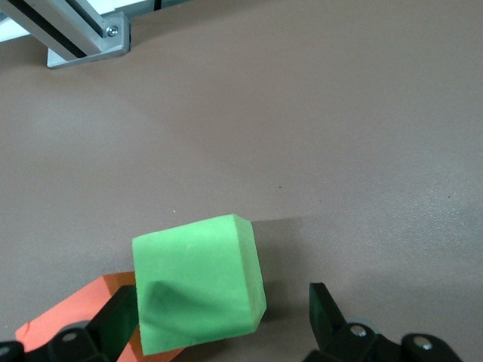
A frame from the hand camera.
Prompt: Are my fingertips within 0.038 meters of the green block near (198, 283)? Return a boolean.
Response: True

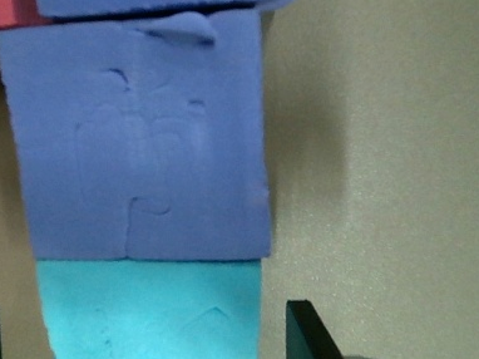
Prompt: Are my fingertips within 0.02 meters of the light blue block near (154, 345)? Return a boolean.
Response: False

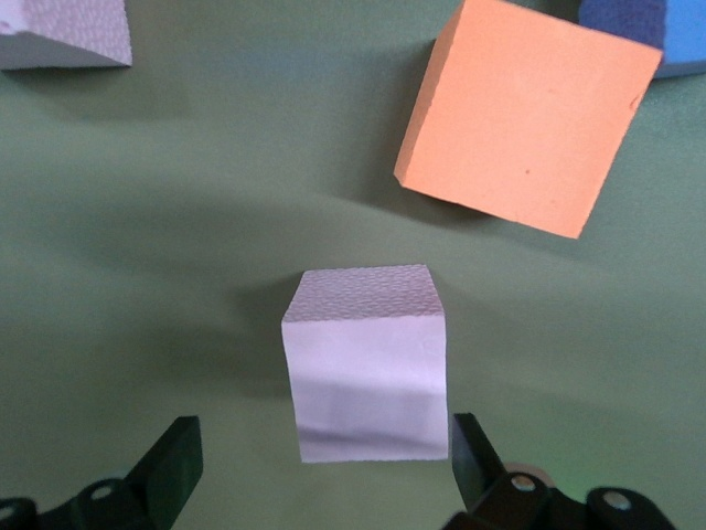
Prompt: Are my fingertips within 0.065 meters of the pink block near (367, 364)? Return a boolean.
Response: True

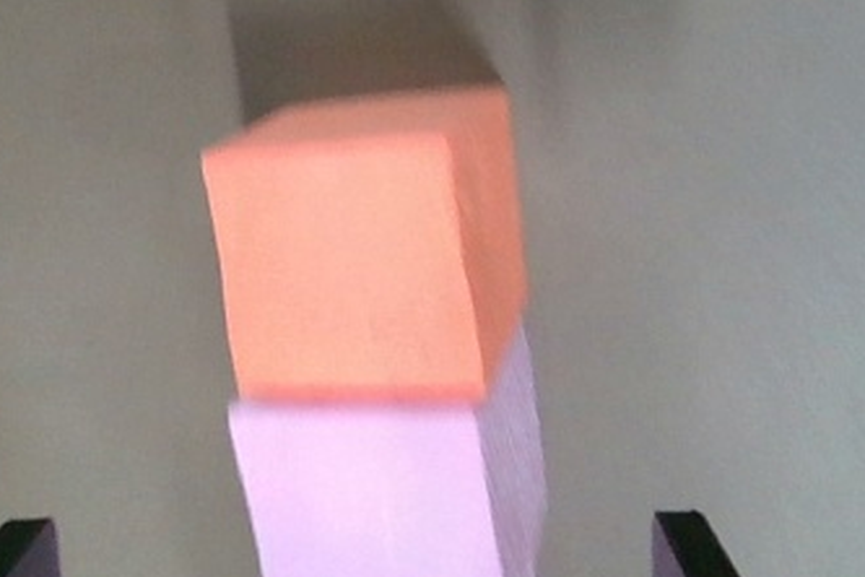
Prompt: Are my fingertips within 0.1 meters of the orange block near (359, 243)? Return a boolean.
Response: True

